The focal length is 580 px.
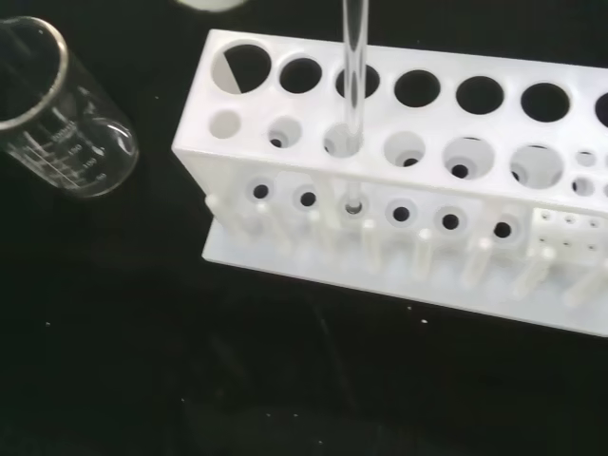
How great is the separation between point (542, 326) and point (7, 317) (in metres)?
0.312

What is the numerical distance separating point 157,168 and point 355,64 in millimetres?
208

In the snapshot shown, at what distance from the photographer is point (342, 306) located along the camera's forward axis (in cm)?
33.2

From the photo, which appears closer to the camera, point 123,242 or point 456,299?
point 456,299

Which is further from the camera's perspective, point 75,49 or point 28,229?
point 75,49

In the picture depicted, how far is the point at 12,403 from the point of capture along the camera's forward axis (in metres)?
0.337

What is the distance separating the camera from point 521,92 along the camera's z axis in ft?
0.860

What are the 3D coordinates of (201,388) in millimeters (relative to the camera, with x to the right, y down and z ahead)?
(-59, 89, 326)

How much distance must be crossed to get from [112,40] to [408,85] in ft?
0.788

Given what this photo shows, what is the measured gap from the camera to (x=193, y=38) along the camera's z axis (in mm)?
414

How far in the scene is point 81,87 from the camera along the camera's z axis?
0.313m

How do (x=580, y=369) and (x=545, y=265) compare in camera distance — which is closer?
(x=545, y=265)

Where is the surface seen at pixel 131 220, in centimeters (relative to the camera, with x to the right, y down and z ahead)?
(-11.1, -0.5, 36.9)

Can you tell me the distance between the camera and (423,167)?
0.256 meters

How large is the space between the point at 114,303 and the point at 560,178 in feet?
0.835

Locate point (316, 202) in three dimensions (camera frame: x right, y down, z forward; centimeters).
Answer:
(0.6, -1.6, 35.1)

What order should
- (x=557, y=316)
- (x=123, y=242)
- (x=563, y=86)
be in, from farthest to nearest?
(x=123, y=242)
(x=557, y=316)
(x=563, y=86)

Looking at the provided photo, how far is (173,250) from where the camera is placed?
0.358 metres

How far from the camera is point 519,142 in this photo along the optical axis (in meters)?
0.254

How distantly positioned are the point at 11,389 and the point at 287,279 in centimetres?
17.2

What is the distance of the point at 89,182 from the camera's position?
36.1cm

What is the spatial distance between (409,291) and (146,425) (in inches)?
6.44

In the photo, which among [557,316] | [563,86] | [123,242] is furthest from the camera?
[123,242]
